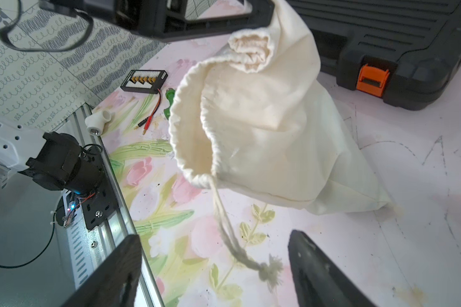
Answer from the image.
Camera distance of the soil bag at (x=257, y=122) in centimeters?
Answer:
15.1 centimetres.
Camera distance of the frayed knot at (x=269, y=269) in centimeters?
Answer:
28.0 centimetres.
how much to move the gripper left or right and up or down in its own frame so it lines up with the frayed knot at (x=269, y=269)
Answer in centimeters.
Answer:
7.3 centimetres to the right; 19.7 centimetres down.
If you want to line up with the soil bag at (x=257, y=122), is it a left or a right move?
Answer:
Right.
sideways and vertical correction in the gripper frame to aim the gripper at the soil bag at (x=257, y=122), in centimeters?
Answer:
3.0 centimetres to the right; 2.1 centimetres up.
